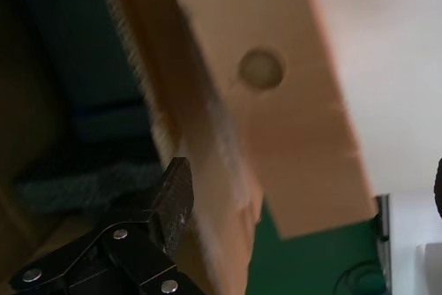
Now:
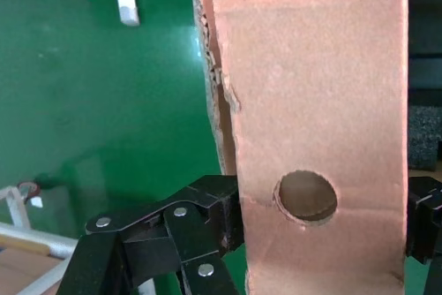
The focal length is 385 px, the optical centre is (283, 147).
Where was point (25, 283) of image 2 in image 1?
out of view
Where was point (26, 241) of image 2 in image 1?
out of view
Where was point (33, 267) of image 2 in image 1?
out of view
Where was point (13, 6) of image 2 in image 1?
out of view
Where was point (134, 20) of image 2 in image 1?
out of view
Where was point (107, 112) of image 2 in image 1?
out of view
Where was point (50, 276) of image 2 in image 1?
out of view
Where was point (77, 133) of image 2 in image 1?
out of view
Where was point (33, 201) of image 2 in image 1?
out of view
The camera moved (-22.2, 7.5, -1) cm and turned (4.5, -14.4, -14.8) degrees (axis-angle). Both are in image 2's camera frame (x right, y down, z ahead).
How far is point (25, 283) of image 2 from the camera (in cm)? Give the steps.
Match in image 1: out of view, so can't triangulate
Estimated depth: about 112.3 cm
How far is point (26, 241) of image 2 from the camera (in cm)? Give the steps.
Match in image 1: out of view, so can't triangulate
Estimated depth: about 129.3 cm
